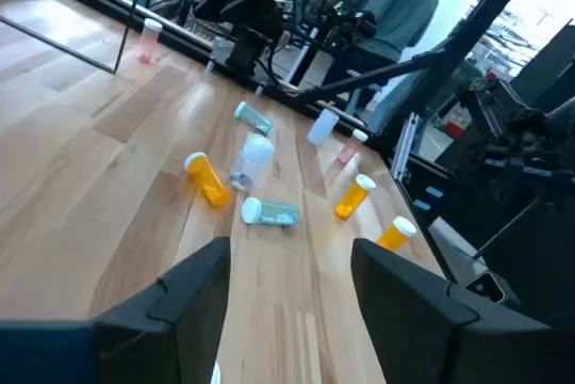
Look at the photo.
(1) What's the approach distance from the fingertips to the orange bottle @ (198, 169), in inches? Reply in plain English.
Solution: The gripper's remaining advance to be level with the orange bottle @ (198, 169) is 10 in.
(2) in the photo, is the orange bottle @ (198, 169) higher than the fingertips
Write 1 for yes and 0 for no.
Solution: 1.
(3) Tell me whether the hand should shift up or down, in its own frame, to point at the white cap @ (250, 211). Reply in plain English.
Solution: To aim directly at the white cap @ (250, 211), the end effector must shift, in its own frame, down.
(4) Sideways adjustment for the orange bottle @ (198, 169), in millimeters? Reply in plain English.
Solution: Laterally, the orange bottle @ (198, 169) lies away from the gripper tips by 84 mm to the left.
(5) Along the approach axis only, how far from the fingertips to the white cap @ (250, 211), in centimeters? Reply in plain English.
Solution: In the pointing direction, the distance still to close between the jaws and the white cap @ (250, 211) is 24 cm.
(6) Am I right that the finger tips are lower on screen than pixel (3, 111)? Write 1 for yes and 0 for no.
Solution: 1.
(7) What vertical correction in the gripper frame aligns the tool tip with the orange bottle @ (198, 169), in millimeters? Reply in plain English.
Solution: The gripper's vertical error to the orange bottle @ (198, 169), expressed in its own frame, is 45 mm down.
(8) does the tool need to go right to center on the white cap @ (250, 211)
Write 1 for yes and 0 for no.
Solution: 0
